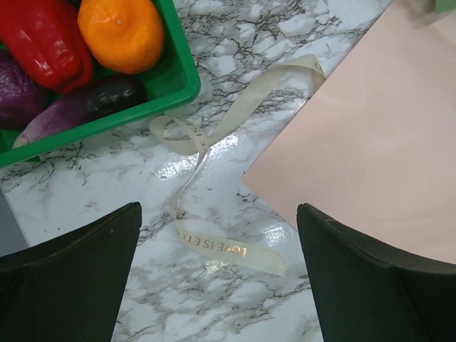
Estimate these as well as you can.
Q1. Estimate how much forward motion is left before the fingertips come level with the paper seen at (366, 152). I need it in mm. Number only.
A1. 137

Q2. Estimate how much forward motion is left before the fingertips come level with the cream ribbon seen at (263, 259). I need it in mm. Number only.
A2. 49

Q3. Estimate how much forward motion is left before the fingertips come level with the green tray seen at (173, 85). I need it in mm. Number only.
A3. 192

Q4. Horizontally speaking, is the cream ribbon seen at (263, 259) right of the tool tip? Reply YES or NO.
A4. YES

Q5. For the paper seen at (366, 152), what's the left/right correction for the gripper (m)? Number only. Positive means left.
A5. -0.160

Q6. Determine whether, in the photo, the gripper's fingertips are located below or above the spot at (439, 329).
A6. above

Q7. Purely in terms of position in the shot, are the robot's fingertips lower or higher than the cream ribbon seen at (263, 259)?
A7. higher

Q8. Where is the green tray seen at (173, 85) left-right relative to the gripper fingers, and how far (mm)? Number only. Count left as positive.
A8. 56

